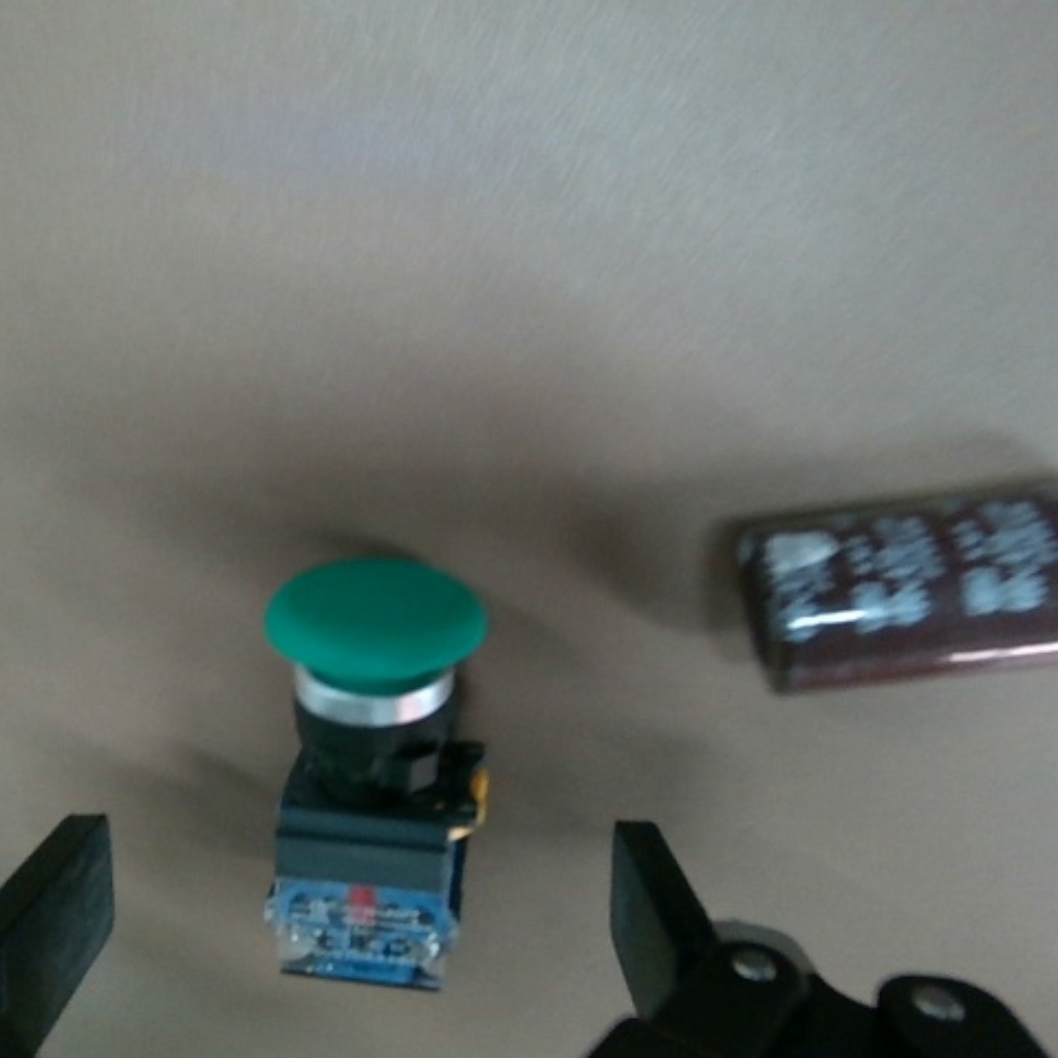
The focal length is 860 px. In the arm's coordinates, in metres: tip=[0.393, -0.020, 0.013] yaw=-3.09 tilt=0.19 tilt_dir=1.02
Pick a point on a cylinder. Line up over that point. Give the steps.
Cylinder: pixel (940, 587)
Where the gripper would land: (370, 842)
Error right in the image ≈ 0.090 m
Error up in the image ≈ 0.058 m
Image right, in the arm's axes = (cos(yaw), sin(yaw)) = (cos(-3.09), sin(-3.09)) = (-0.999, -0.052)
Image up, in the arm's axes = (-sin(yaw), cos(yaw)) = (0.052, -0.999)
Move = error right × image right + error up × image up = 0.090 × (-0.999, -0.052) + 0.058 × (0.052, -0.999) = (-0.087, -0.063) m
Goal = tip + move = (0.393, -0.020) + (-0.087, -0.063) = (0.306, -0.083) m
Distance to move = √((-0.087)² + (-0.063)²) = 0.107 m
Lined up already (within 0.02 m)? 0.107 ≥ 0.02, so no
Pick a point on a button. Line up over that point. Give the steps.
Button: pixel (375, 761)
Where the gripper would land: (370, 842)
Error right in the image ≈ 0.003 m
Error up in the image ≈ 0.023 m
Image right, in the arm's axes = (cos(yaw), sin(yaw)) = (cos(-3.09), sin(-3.09)) = (-0.999, -0.052)
Image up, in the arm's axes = (-sin(yaw), cos(yaw)) = (0.052, -0.999)
Move = error right × image right + error up × image up = 0.003 × (-0.999, -0.052) + 0.023 × (0.052, -0.999) = (-0.002, -0.023) m
Goal = tip + move = (0.393, -0.020) + (-0.002, -0.023) = (0.391, -0.043) m
Distance to move = √((-0.002)² + (-0.023)²) = 0.023 m
Lined up already (within 0.02 m)? 0.023 ≥ 0.02, so no
